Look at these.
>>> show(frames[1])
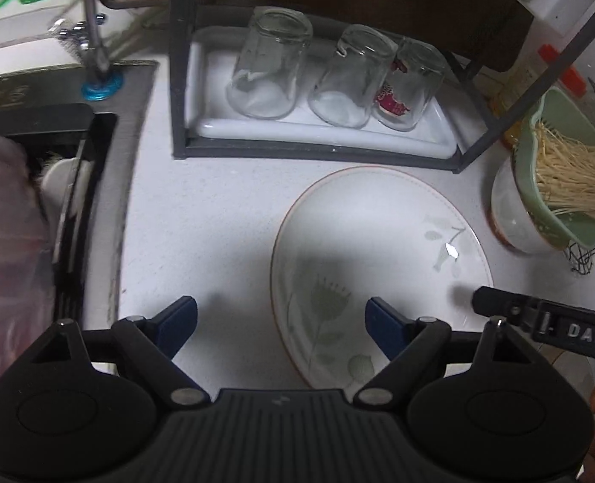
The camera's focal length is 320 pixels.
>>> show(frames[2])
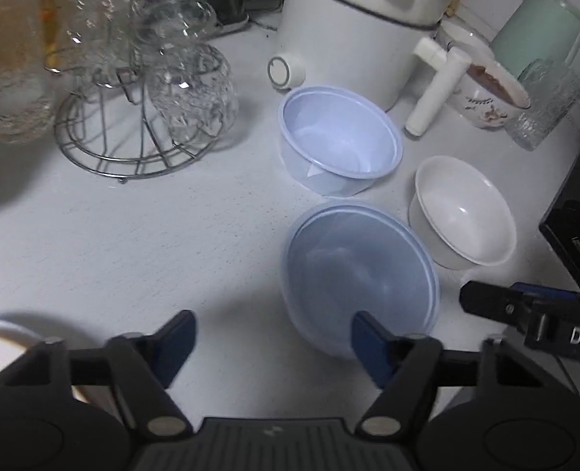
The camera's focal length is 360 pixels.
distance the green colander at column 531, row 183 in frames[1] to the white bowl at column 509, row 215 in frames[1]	5.4 cm
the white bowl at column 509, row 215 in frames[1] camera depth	26.1 cm
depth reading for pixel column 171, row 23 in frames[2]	20.8 cm
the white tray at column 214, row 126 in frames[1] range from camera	22.2 cm
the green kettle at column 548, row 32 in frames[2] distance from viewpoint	43.9 cm
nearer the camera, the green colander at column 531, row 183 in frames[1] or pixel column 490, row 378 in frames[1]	pixel column 490, row 378 in frames[1]
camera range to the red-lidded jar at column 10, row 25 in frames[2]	18.7 cm
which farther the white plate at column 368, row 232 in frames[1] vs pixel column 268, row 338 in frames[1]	the white plate at column 368, row 232 in frames[1]
